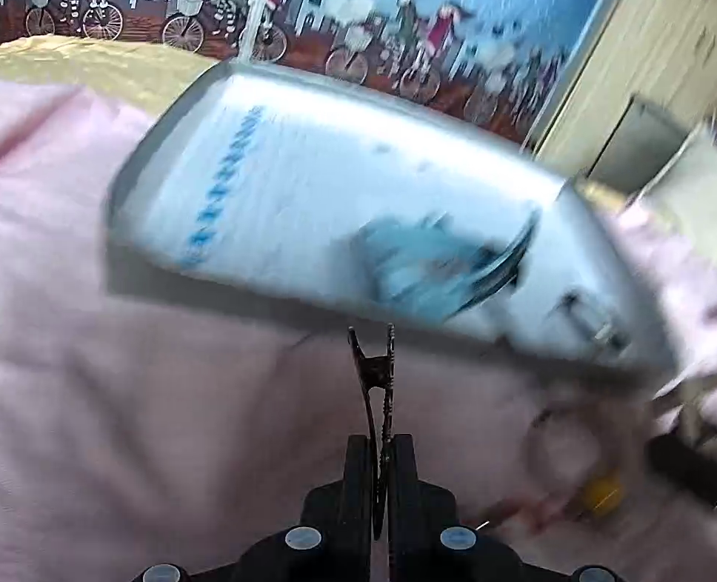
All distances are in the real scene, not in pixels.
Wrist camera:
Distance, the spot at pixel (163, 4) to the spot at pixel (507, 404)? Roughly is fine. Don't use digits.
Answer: nine hundred seventy-five millimetres
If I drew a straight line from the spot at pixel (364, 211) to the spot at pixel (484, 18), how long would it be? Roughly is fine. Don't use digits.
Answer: eight hundred forty-eight millimetres
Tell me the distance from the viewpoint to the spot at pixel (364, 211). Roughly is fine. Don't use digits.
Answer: two hundred eighty-five millimetres
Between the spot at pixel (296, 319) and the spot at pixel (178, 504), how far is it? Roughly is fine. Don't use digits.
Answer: ninety-three millimetres
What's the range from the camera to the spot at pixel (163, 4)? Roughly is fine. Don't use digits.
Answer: seven hundred forty-seven millimetres
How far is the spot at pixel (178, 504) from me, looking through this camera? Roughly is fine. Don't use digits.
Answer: one hundred twenty-nine millimetres
